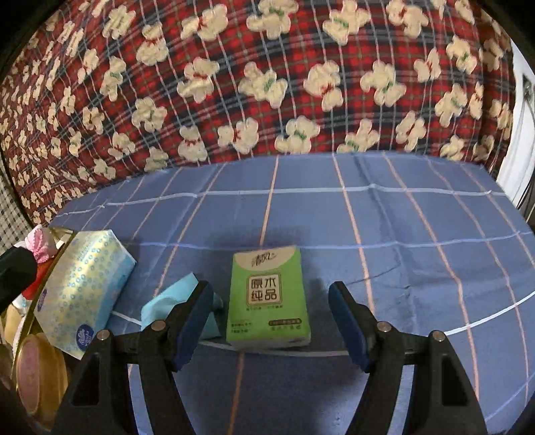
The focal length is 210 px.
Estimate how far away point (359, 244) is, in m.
0.172
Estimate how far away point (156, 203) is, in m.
0.277
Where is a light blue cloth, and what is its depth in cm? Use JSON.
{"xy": [158, 309], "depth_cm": 13.4}
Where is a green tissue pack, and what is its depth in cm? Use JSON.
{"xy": [268, 315], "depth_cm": 11.2}
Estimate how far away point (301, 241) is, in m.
0.186
